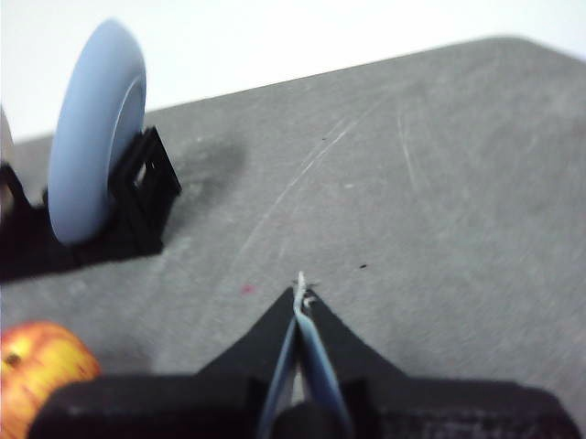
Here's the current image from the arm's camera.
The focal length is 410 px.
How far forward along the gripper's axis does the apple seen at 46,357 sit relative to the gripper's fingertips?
5.8 cm forward.

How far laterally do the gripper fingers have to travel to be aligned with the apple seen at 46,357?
For the apple seen at 46,357: 13.0 cm to the left.

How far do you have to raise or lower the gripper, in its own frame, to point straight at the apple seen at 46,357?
Roughly 7.1 cm down.

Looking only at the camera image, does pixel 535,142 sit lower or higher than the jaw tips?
In the camera image, pixel 535,142 appears higher than the jaw tips.

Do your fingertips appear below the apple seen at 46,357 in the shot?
No.

